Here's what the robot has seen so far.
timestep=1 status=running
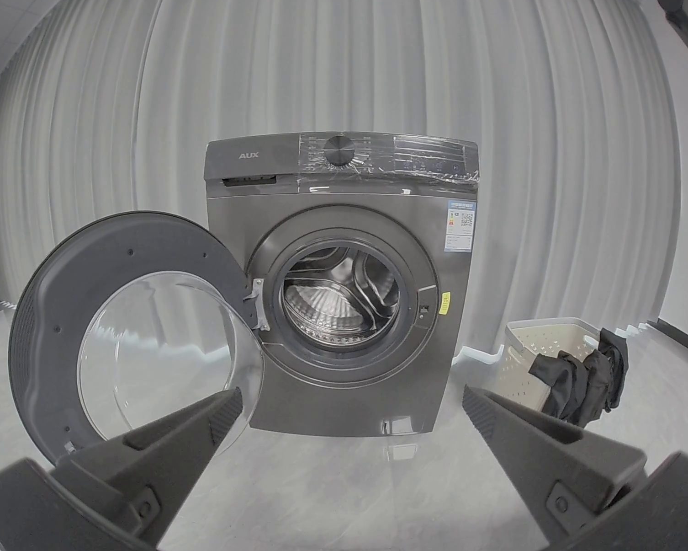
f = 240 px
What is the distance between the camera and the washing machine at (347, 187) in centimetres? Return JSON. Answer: {"result_cm": 45.6}
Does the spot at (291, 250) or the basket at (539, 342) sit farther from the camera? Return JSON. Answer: {"result": "basket at (539, 342)"}
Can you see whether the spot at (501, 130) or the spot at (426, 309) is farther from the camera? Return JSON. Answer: {"result": "spot at (501, 130)"}
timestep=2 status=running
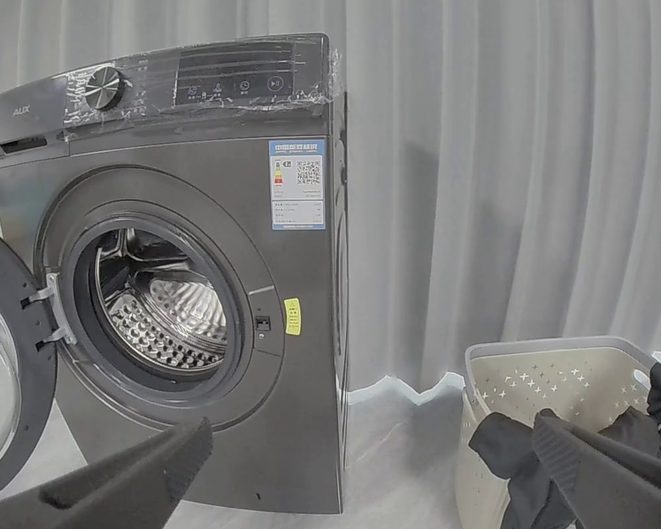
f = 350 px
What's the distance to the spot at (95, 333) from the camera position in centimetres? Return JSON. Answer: {"result_cm": 57.0}
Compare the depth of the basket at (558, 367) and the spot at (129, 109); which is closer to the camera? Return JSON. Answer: {"result": "spot at (129, 109)"}
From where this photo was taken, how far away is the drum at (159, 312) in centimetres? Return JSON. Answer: {"result_cm": 80.3}
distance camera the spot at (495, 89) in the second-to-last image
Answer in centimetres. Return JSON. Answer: {"result_cm": 71.1}
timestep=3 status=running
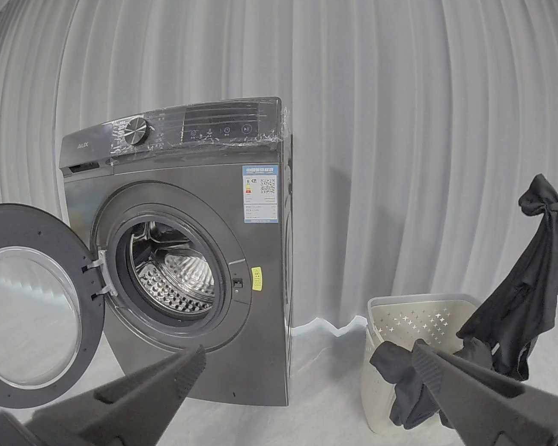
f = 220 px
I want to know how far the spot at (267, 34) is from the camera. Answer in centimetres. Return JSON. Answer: {"result_cm": 74.9}
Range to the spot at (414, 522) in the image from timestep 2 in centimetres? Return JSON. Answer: {"result_cm": 61.0}
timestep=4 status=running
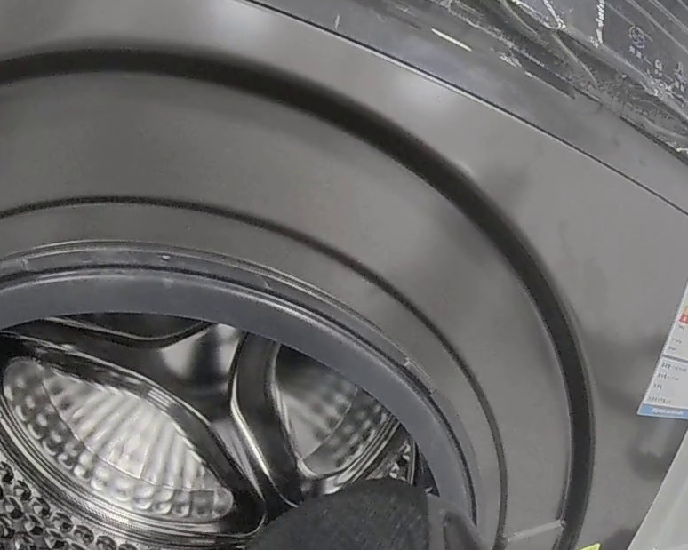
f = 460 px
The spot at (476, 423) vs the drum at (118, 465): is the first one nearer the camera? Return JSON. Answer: {"result": true}
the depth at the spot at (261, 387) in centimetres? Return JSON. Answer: {"result_cm": 50.5}
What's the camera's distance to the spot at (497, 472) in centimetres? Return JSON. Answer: {"result_cm": 23.2}
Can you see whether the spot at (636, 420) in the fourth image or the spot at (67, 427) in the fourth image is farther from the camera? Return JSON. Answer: {"result": "spot at (67, 427) in the fourth image"}
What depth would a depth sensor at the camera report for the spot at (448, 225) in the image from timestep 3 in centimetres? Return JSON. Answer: {"result_cm": 77.1}
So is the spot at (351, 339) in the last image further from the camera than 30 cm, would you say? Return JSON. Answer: {"result": false}
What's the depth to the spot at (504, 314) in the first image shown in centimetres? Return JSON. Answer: {"result_cm": 97.8}
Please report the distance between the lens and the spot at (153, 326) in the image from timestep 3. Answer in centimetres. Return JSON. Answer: {"result_cm": 55.0}
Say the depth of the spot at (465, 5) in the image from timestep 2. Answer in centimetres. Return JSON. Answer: {"result_cm": 66.2}
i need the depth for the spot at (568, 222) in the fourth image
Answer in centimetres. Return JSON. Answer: {"result_cm": 19.6}
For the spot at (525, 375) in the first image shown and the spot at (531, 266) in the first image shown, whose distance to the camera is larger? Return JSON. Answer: {"result": "spot at (531, 266) in the first image shown"}
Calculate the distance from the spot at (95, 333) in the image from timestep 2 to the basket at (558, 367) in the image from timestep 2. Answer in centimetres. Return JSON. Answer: {"result_cm": 91.2}
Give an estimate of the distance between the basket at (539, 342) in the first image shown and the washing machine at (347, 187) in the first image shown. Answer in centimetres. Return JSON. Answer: {"result_cm": 87.7}
